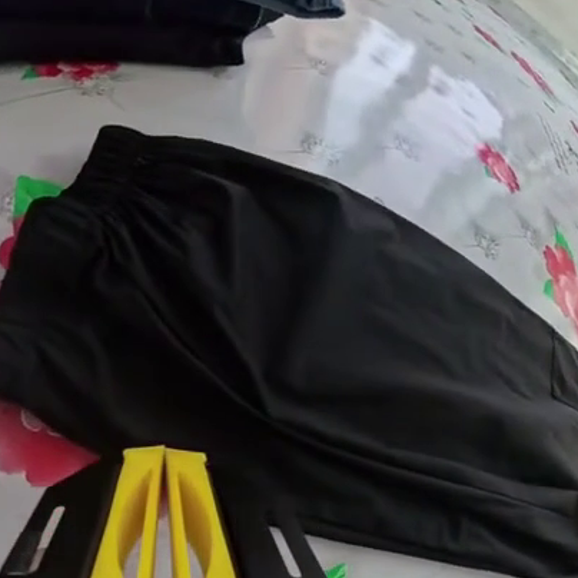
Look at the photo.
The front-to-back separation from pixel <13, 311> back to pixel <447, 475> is 3.0 in.
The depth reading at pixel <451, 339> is 12.6 in.
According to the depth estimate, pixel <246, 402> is 8.5 in from the camera.
